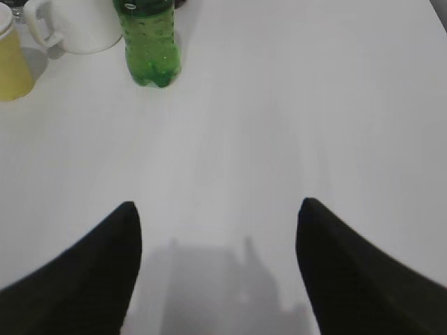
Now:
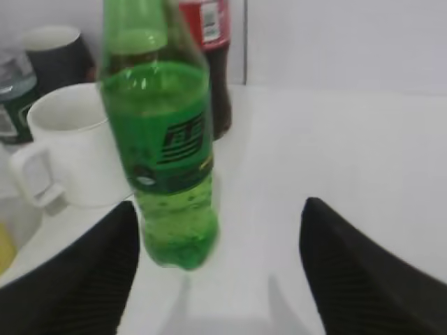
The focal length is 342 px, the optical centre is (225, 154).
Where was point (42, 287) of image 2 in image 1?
on the gripper
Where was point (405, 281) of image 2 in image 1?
on the gripper
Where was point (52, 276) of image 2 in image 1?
on the gripper
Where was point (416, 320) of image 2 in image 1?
on the gripper
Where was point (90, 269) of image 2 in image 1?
on the gripper
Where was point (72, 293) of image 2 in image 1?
on the gripper
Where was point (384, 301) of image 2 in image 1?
on the gripper
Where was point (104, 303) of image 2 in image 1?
on the gripper
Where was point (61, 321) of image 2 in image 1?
on the gripper
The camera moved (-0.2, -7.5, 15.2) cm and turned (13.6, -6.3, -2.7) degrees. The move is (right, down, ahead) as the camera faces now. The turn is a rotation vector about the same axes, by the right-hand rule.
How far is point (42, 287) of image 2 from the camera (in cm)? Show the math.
Match in image 1: it moves with the camera, so can't triangulate
Depth ≈ 7.1 cm
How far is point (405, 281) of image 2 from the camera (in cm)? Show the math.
Match in image 1: it moves with the camera, so can't triangulate
Depth ≈ 7.1 cm
